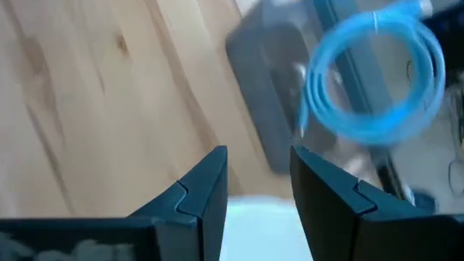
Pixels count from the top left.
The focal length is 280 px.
How far should the end effector advance along its axis to be level with the light blue coil seen at x=386, y=127? Roughly is fine. Reply in plain English.
Answer:
Ignoring sideways offset, the light blue coil seen at x=386, y=127 is ahead of the fingertips along the gripper's axis by 19 cm.
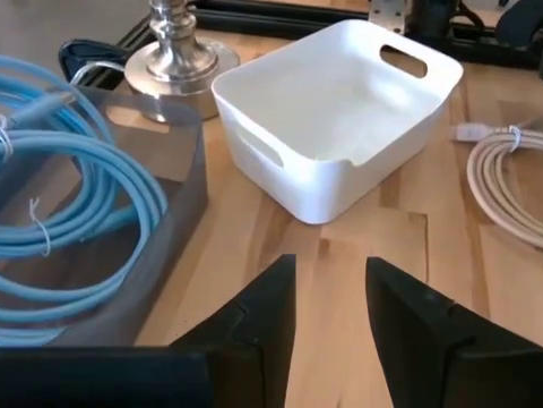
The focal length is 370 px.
How far should the end effector advance along its axis to be level with the white bin seen at x=329, y=115? Roughly is fine. Reply in plain English.
Answer:
Ignoring sideways offset, the white bin seen at x=329, y=115 is ahead of the fingertips along the gripper's axis by 31 cm.
